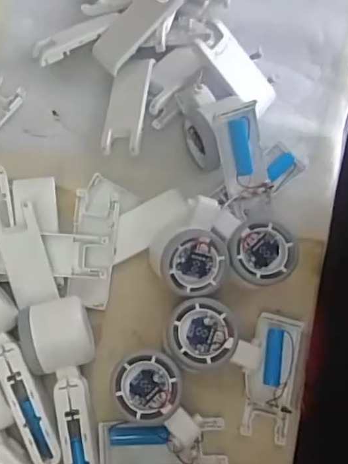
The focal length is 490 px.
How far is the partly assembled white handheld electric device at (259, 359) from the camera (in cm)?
41.4
